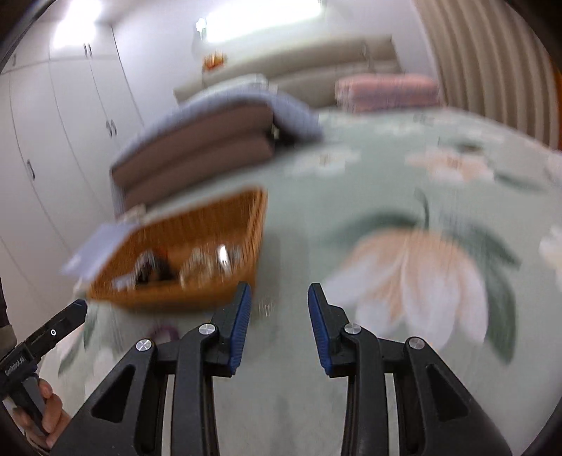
[request] Camera distance of the surface at (169, 240) in cm?
[reply] 34.8 cm.
[request] Compute the depth of the basket at (158, 298) in camera coordinates. [cm]
If it isn't there, say 'missing'.
[reply] 17.6 cm.
[request] What's the 3D distance the surface at (319, 64) to the surface at (113, 191) in cm?
[reply] 159.9 cm.
